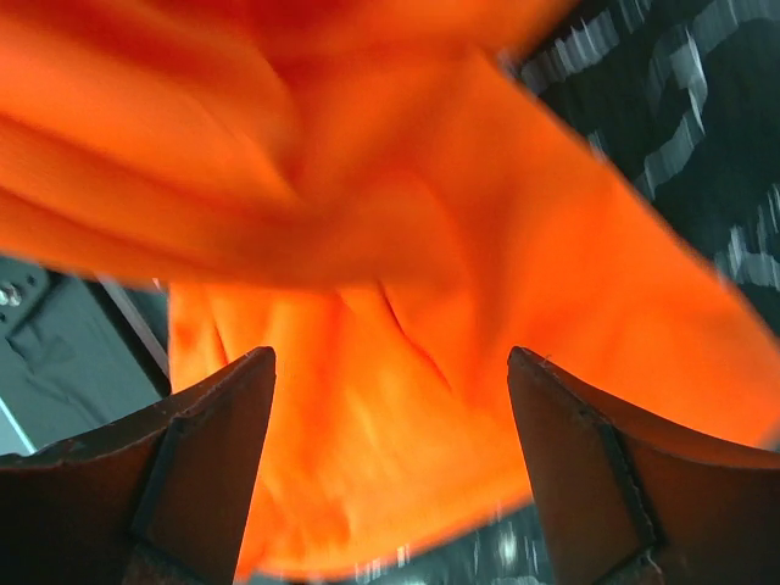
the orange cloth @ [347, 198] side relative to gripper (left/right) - Left.
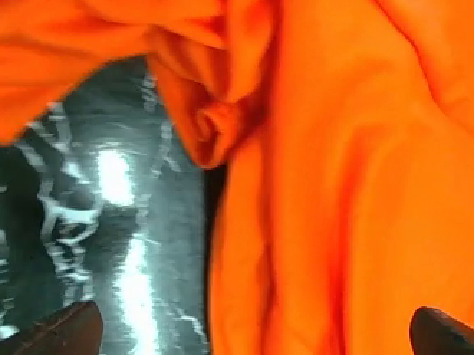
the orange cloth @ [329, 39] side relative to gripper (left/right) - Right.
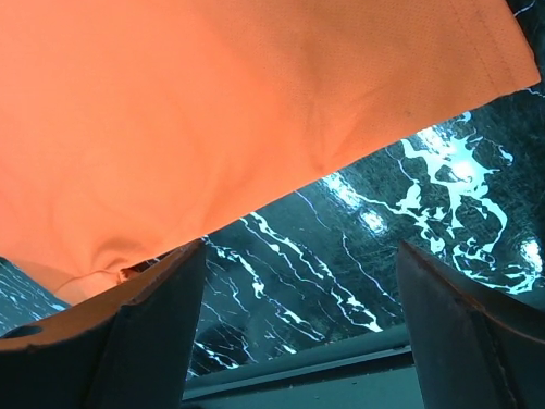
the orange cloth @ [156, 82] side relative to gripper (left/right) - Left.
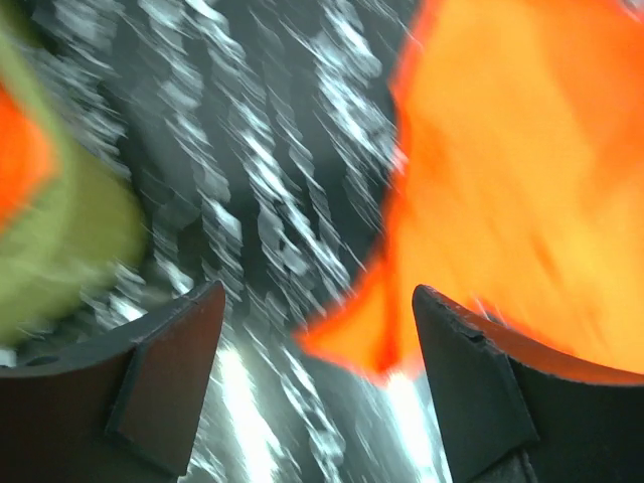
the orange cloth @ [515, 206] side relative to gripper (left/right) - Right.
